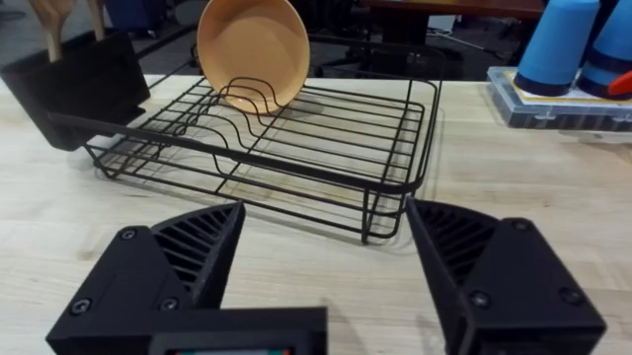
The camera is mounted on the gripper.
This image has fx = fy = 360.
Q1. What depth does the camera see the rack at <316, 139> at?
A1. Roughly 49.7 centimeters

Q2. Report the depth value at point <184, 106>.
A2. Roughly 56.7 centimeters

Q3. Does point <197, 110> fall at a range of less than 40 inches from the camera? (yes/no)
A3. Yes

